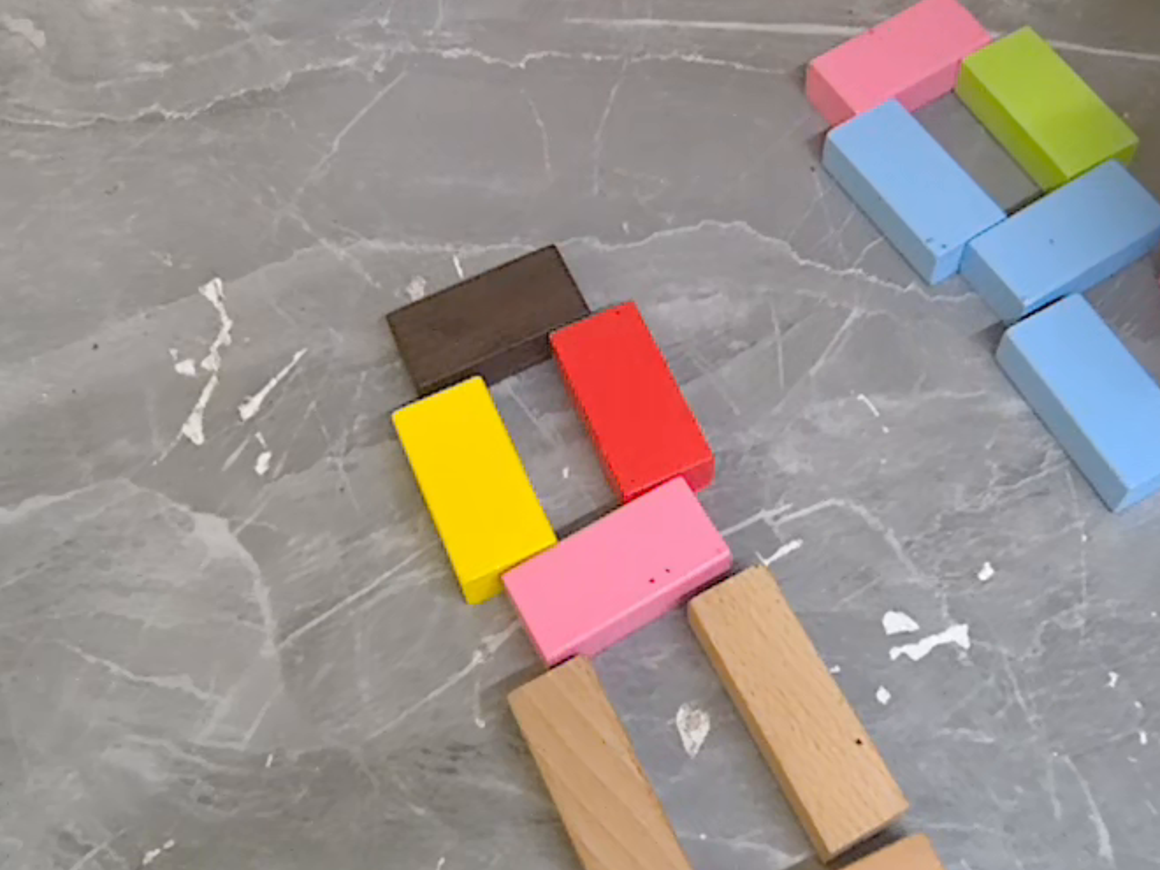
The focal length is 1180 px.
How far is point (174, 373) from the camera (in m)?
0.384
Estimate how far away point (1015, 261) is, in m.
0.370
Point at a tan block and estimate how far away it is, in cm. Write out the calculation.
Position in the image: (798, 737)
Edge pixels: (718, 584), (868, 836)
Size in pixels = √((868 - 718)² + (836 - 584)²) = 293 px
Physical size ≈ 7.4 cm
Distance = focal length × physical size / size in pixels = 1180 × 7.4 / 293 = 29.8 cm
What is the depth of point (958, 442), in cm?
36.1
